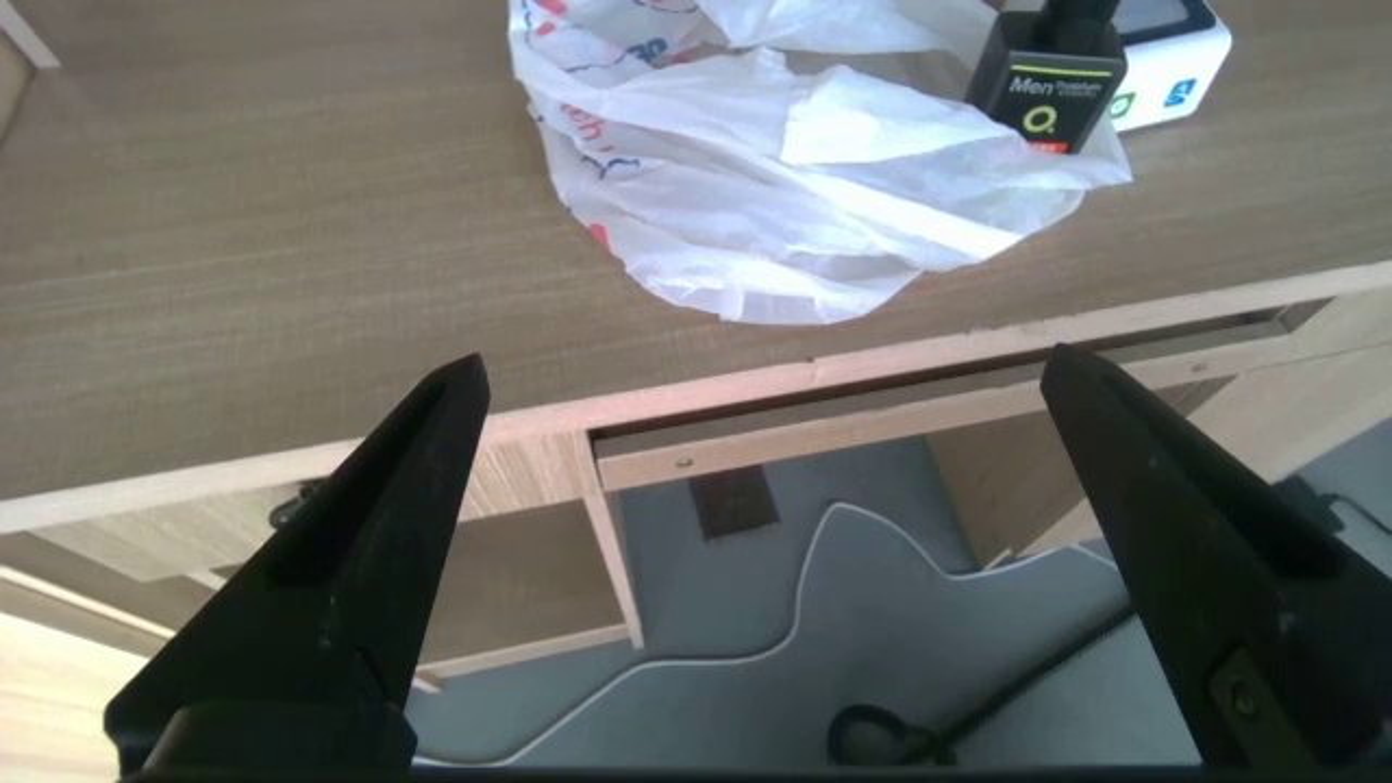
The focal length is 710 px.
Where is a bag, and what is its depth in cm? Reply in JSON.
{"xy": [862, 188], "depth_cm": 34.7}
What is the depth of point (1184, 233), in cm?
41.8
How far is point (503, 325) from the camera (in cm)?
36.2
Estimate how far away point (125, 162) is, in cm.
41.6
